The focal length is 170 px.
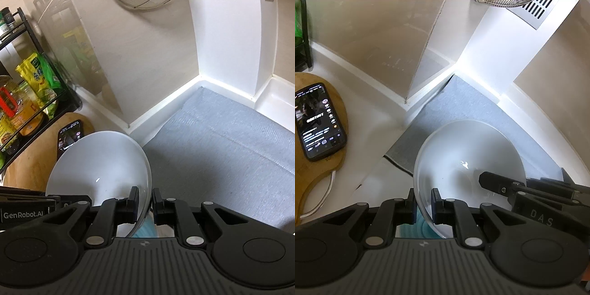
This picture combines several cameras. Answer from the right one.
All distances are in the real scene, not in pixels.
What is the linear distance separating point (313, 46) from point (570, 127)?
0.771 metres

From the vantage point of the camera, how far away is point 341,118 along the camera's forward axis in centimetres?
24.5

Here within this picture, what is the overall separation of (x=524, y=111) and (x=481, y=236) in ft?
1.710

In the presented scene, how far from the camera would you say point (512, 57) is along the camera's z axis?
0.304m

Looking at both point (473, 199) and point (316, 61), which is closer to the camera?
point (473, 199)

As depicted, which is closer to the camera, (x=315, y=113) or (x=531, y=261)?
(x=531, y=261)

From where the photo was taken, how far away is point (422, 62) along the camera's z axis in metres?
0.200

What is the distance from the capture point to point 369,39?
189 millimetres

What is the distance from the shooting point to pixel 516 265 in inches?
1.70

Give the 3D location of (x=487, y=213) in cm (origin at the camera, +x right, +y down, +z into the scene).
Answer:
(2.4, 3.5, 8.2)

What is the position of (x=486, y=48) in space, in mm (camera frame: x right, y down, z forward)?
(101, -218, 319)

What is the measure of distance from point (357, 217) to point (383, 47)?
20.8 centimetres

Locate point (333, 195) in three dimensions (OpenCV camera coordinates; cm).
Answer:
(-15.2, 6.8, 19.6)

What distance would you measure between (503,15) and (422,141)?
304 mm

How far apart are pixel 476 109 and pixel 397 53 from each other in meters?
0.233

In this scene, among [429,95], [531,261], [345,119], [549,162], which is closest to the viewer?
[531,261]

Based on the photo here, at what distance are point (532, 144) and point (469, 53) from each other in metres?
0.278

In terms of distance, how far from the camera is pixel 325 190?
19.5 centimetres

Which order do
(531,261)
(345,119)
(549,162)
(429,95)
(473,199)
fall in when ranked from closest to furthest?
(531,261)
(473,199)
(345,119)
(429,95)
(549,162)

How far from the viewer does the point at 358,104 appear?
0.280m

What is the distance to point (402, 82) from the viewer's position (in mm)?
223

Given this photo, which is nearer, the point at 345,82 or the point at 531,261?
the point at 531,261

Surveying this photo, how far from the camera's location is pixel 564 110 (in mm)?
426
